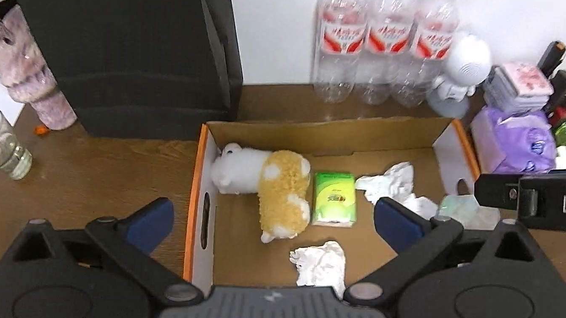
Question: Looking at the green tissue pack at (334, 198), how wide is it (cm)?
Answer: 5.1 cm.

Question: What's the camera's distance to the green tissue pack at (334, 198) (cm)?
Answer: 36.2 cm.

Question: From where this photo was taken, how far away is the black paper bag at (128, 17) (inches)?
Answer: 11.5 in.

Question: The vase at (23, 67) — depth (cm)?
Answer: 33.8 cm.

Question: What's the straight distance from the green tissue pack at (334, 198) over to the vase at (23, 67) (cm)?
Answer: 46.1 cm.

